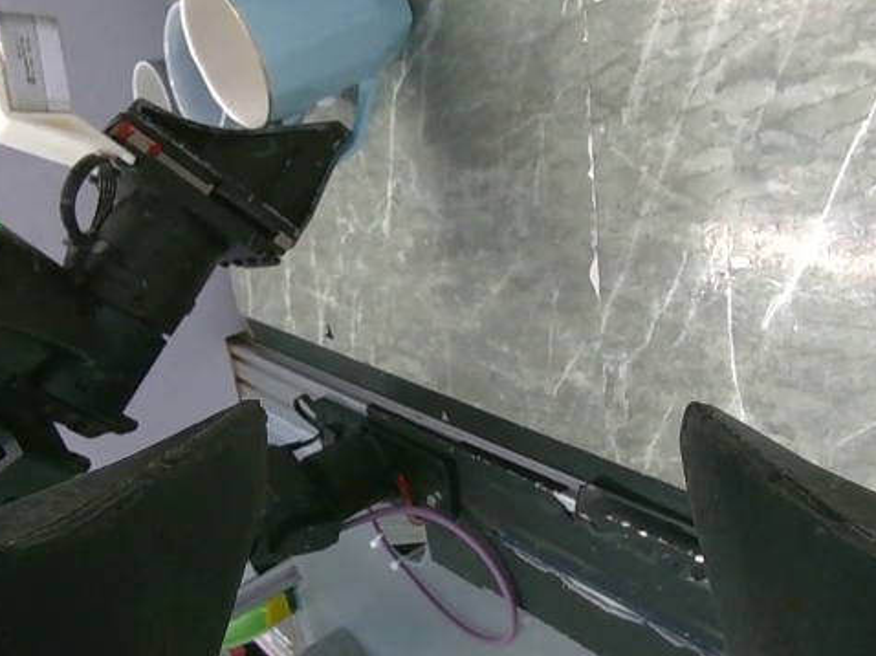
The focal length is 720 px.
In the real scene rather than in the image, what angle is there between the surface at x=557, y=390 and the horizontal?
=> About 0 degrees
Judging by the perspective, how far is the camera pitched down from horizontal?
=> About 35 degrees
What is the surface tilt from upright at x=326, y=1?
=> About 3 degrees
